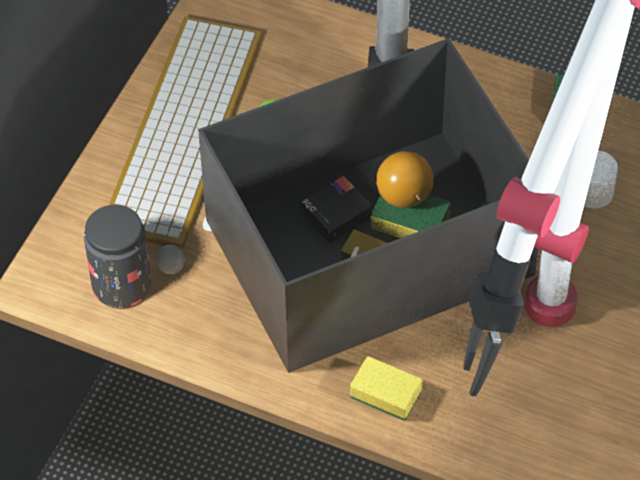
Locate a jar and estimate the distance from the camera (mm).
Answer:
(117, 256), 3124 mm

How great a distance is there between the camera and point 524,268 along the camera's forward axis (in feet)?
9.227

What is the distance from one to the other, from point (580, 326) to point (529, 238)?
17.79 inches

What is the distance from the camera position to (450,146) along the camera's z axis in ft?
11.138

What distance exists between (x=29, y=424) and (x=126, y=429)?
9.69 inches

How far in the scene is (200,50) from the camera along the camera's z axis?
11.479 feet

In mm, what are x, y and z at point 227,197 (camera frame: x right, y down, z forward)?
(-131, -60, 3121)

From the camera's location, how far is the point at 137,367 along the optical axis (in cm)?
318.9

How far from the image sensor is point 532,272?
3247mm

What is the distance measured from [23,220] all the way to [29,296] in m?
0.290

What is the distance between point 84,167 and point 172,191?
152 mm

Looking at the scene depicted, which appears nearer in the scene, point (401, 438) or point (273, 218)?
point (401, 438)

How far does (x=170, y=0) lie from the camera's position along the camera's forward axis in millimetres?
4648

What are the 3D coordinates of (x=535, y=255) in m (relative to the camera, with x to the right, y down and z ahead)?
(0.314, 0.023, 3.213)

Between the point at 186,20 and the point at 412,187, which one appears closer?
the point at 412,187

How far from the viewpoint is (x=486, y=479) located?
3057 mm

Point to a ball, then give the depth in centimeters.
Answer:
(170, 259), 323.2 centimeters

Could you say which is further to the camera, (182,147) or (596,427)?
(182,147)

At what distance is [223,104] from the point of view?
11.254 ft
